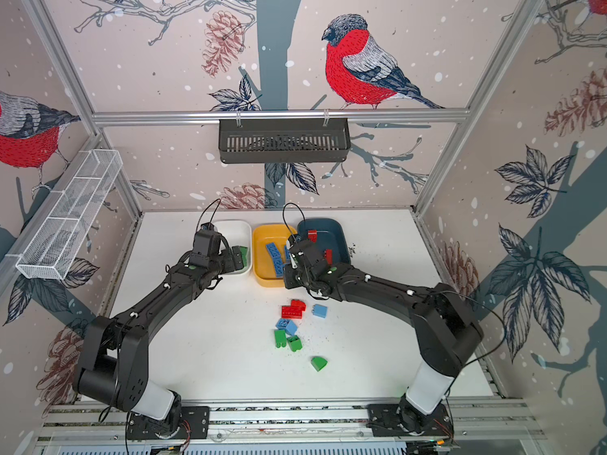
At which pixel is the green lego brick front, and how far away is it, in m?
(280, 336), 0.869 m
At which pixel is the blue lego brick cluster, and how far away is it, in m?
(288, 325), 0.876 m
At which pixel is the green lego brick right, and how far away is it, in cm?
(319, 363), 82.1 cm
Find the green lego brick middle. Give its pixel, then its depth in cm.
(294, 344), 85.8 cm
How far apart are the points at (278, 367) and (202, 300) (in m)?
0.322
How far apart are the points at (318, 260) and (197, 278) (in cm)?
28.6
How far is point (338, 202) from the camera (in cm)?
125.4
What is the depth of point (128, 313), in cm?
49.0
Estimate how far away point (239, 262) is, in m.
0.825
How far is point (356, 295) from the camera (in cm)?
61.0
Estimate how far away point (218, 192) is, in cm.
122.0
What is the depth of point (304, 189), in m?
1.218
